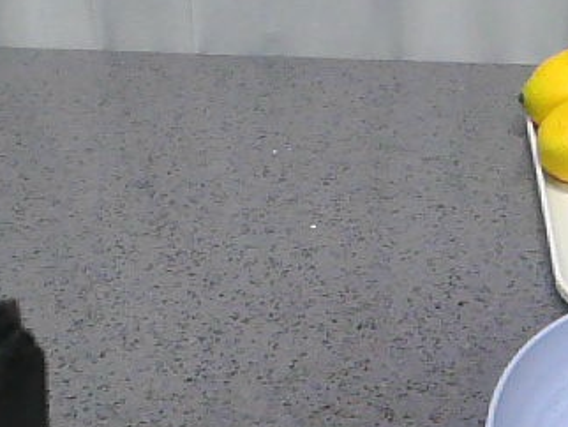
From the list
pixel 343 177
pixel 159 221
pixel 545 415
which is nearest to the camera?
pixel 545 415

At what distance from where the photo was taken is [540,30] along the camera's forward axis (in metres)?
0.731

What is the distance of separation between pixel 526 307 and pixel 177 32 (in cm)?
45.2

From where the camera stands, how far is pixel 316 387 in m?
0.410

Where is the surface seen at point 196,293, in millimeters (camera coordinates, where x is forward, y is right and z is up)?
(478, -47, -43)

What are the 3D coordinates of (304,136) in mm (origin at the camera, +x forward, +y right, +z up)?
(637, 15, 57)

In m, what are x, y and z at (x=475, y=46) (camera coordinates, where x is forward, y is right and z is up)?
(0.748, 0.168, 0.147)

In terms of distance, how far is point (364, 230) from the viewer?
1.720ft

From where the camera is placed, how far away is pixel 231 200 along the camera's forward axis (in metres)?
0.563

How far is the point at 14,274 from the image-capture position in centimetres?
50.3

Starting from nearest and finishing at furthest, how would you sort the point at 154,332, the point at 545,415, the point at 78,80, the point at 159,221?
the point at 545,415
the point at 154,332
the point at 159,221
the point at 78,80

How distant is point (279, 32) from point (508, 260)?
0.361m

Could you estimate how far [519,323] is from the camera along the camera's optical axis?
1.443 feet

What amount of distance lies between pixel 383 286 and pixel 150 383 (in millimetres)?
136

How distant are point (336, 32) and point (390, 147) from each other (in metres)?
0.184

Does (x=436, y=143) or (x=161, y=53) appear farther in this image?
(x=161, y=53)

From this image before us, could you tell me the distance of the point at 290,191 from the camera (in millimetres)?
570

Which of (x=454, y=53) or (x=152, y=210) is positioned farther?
(x=454, y=53)

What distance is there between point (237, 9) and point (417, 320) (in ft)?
1.335

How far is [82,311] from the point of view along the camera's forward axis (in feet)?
1.545

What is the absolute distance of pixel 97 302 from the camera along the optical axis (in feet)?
1.563

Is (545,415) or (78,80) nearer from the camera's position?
(545,415)

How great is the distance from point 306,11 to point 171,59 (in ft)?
0.423
